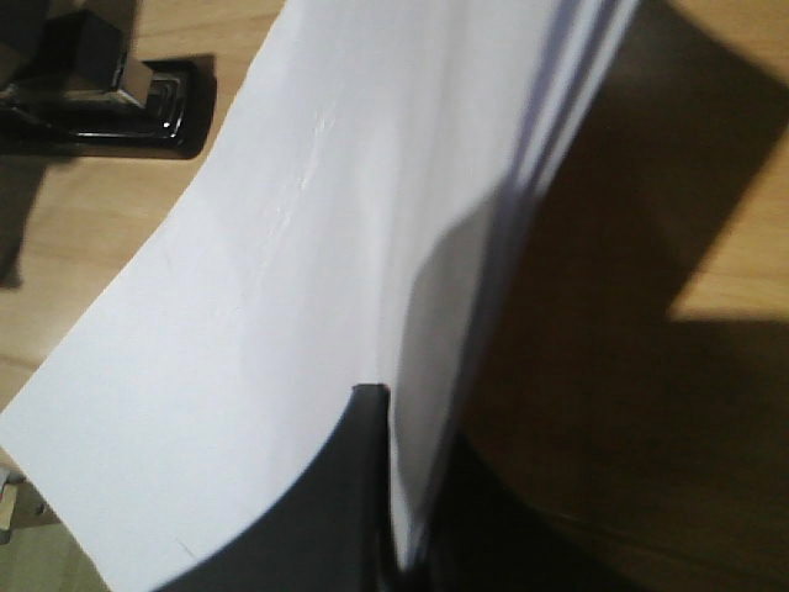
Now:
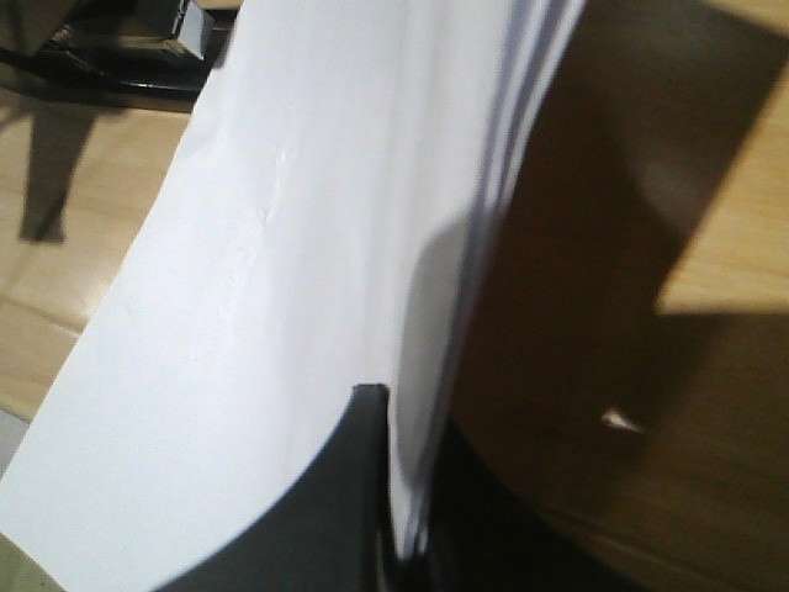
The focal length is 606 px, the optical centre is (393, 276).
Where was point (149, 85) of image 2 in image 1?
[98, 134]
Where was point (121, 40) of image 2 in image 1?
[66, 94]
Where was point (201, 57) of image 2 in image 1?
[142, 106]
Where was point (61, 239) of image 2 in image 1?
[18, 285]
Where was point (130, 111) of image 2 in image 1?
[81, 159]
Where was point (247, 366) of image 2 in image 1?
[202, 391]
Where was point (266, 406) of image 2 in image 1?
[223, 427]
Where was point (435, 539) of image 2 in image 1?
on the gripper
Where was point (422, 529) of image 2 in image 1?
on the gripper
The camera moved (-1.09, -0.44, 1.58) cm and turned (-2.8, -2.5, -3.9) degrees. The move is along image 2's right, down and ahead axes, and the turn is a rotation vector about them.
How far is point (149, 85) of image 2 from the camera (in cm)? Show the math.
Same point in image 1: (98, 134)
Lens distortion: small
Corrected for the turn = (98, 134) rotated by (2.8, 2.5, 3.9) degrees = (138, 87)
Shift in x = 138 - 149 = -11 px
Pixels from centre = 138 - 393 = -255 px
Depth = (focal length * move right - pixels from centre * move ahead) / shift = (606 * (-1.09) - (-255) * 1.58) / (-11) = (-660.54 - (-402.9)) / (-11) = -257.64 / (-11) = 23.4 cm
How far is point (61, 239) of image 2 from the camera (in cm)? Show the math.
Same point in image 1: (18, 285)
Lens distortion: small
Corrected for the turn = (18, 285) rotated by (2.8, 2.5, 3.9) degrees = (54, 232)
Shift in x = 54 - 61 = -7 px, too small to triangulate
Depth ~ 24.3 cm
